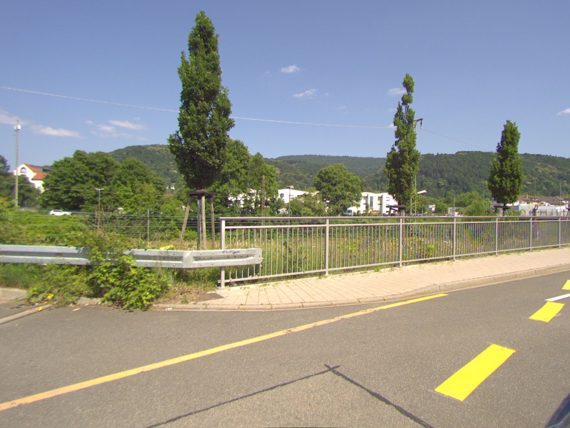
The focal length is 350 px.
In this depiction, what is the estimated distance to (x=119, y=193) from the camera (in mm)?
81720

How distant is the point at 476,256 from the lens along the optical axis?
36.8ft

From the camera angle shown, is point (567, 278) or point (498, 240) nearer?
point (567, 278)

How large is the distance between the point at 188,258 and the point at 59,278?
2.02m

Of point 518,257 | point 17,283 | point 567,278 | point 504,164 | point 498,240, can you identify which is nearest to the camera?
point 17,283

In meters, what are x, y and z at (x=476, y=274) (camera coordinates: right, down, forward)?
(4.43, 1.34, 7.96)

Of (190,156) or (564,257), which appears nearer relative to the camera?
(190,156)

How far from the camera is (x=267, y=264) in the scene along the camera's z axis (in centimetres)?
750

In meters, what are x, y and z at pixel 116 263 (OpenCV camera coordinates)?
(-2.80, 0.79, 6.06)

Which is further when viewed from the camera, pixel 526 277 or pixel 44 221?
pixel 44 221

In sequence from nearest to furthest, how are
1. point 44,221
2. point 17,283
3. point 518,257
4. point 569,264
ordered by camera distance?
point 17,283 → point 569,264 → point 518,257 → point 44,221

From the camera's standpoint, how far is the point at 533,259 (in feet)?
33.7

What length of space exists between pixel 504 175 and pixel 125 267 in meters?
16.0

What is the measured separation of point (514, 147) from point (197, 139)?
14317 millimetres

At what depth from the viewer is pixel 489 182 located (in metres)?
15.9

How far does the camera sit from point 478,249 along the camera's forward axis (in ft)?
41.2

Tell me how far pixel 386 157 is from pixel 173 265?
849 centimetres

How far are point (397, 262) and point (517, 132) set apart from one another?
10.5m

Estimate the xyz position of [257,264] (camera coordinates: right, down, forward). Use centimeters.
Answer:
(-55, 101, 732)

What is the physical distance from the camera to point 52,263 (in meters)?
6.23

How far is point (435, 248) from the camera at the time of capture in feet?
34.6

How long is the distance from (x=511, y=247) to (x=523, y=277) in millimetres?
5632

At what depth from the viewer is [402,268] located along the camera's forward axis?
8.90 meters
